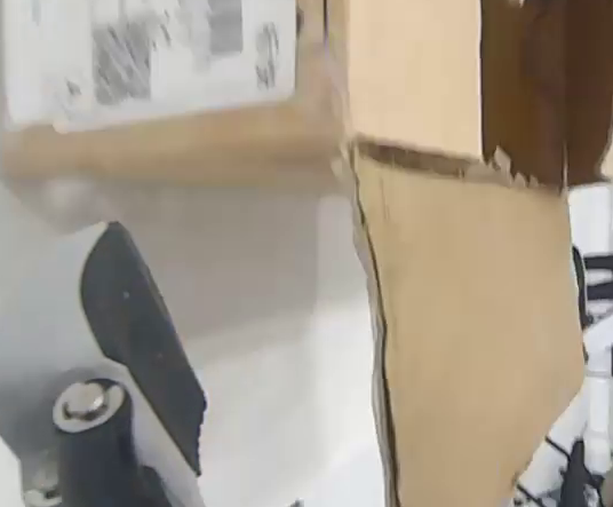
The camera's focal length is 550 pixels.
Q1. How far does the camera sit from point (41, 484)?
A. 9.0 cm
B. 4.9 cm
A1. A

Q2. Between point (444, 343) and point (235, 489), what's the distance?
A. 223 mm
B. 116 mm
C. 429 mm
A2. A

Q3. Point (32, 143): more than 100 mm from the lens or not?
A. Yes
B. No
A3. A

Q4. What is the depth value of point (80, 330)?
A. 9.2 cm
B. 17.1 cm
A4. A

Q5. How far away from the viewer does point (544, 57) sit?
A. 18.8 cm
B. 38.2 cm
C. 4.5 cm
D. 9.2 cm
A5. B

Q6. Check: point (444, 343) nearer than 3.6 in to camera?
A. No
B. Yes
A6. A

